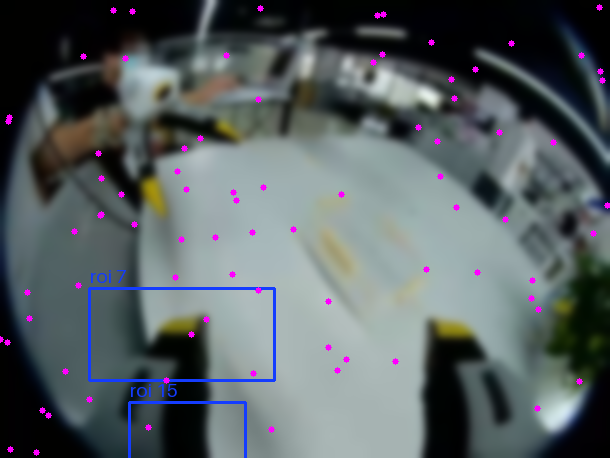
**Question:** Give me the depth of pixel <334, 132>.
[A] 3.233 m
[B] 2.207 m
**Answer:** [A]

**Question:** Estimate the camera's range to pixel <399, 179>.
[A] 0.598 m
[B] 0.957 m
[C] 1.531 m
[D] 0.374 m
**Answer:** [A]

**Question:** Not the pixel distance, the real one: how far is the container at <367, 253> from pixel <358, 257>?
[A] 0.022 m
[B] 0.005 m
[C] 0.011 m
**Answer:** [A]

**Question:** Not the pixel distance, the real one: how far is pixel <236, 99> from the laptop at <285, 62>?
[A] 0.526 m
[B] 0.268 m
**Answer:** [B]

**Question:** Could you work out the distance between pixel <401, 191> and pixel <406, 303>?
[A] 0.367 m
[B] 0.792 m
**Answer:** [A]

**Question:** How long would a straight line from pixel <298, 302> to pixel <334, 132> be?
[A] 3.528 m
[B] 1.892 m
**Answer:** [A]

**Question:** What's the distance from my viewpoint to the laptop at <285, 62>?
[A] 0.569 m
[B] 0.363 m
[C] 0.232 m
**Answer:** [A]

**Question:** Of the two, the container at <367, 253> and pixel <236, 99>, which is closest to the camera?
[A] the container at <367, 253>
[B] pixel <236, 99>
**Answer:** [A]

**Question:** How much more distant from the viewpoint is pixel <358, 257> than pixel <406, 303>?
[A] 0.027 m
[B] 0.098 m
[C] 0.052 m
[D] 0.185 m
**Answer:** [C]

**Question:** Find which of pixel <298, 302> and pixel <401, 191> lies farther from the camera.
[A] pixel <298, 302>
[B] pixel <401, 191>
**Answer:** [B]

